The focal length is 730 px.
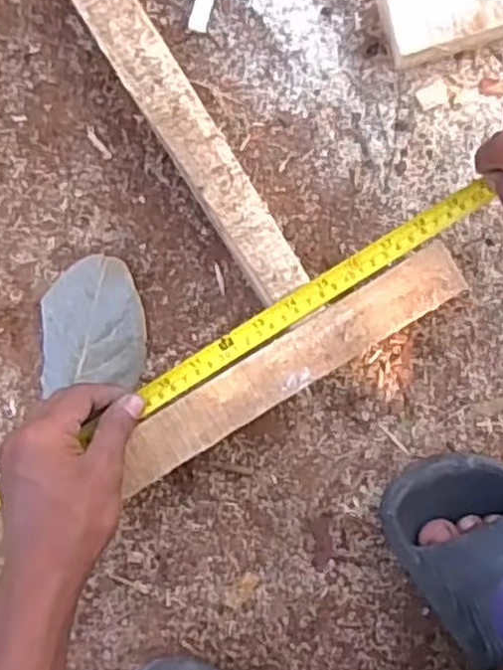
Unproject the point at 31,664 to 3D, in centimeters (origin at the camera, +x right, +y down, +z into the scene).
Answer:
(-11.6, 17.6, 40.2)

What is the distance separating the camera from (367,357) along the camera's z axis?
535mm

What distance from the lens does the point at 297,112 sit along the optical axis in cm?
54.3

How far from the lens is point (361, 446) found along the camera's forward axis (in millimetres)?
535

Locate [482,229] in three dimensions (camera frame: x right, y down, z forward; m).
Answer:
(0.171, -0.078, 0.525)

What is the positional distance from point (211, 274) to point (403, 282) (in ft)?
0.493

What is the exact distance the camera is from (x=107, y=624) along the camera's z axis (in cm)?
55.9

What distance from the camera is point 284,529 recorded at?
544 mm

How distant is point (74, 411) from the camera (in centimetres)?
45.8

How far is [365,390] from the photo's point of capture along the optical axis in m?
0.533

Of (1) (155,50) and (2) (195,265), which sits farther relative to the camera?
(2) (195,265)

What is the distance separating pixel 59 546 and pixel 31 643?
5.1 centimetres

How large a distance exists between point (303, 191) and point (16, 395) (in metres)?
0.266

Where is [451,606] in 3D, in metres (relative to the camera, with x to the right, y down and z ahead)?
(0.134, 0.181, 0.479)

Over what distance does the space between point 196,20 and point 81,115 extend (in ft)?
0.368

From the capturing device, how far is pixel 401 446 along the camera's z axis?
1.742 feet

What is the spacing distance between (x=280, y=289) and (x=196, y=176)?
0.095 metres

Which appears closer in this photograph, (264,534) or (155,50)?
(155,50)

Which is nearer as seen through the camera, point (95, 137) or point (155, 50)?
point (155, 50)

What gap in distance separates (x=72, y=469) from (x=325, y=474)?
0.190 metres

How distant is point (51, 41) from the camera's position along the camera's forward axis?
563 millimetres
